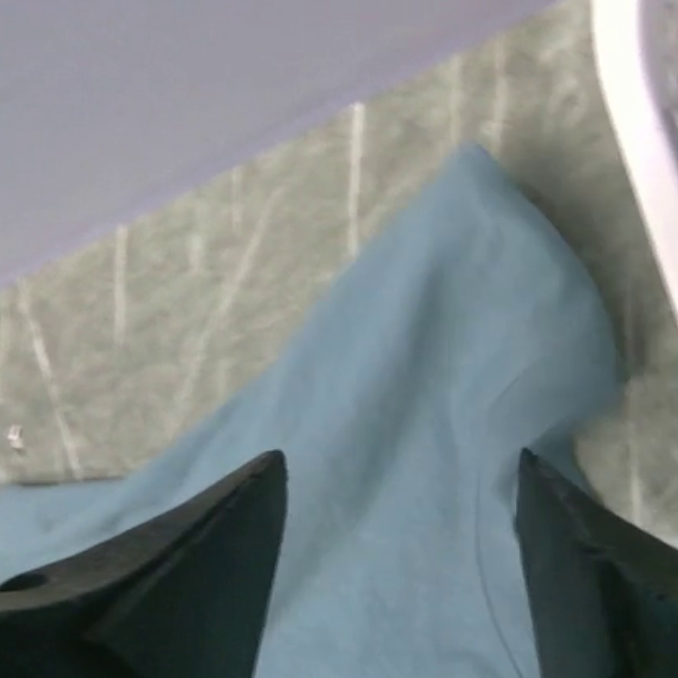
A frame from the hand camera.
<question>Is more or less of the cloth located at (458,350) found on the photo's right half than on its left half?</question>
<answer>more</answer>
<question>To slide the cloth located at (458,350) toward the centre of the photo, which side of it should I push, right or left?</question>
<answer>right</answer>
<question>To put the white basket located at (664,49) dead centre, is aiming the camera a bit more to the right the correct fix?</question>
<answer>yes</answer>
